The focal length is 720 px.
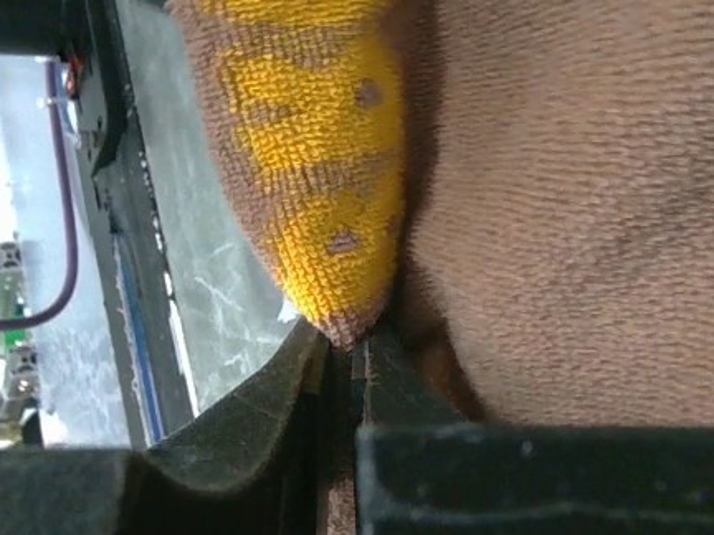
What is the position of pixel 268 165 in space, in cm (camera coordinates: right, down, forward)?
(-1.5, -1.7, 12.2)

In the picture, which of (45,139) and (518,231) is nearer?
(518,231)

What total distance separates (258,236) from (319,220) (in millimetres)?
12

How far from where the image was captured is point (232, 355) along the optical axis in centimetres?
28.2

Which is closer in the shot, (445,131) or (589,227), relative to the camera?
(589,227)

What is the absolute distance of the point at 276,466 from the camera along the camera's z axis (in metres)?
0.07

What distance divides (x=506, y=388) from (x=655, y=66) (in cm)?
5.8

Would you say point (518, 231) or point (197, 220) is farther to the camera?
point (197, 220)

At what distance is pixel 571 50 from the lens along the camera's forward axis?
98 millimetres

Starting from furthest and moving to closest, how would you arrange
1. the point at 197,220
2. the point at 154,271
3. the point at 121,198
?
the point at 121,198 > the point at 154,271 > the point at 197,220

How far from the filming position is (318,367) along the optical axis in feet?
0.35

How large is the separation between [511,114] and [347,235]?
35 mm

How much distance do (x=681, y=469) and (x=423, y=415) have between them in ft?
0.18

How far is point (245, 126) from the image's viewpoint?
0.12m

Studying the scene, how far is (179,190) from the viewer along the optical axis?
31.6cm

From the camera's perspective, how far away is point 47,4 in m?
0.39

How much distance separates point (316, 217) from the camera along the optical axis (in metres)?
0.12

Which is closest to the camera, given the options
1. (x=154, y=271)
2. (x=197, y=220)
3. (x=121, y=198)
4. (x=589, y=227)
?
(x=589, y=227)

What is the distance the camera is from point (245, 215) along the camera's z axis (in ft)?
0.42

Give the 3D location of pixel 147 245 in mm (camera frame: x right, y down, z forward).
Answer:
(-105, -11, 362)

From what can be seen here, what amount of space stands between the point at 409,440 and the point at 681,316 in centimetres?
7.2

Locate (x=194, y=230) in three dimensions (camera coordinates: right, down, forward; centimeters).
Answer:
(-6.9, -1.6, 30.6)
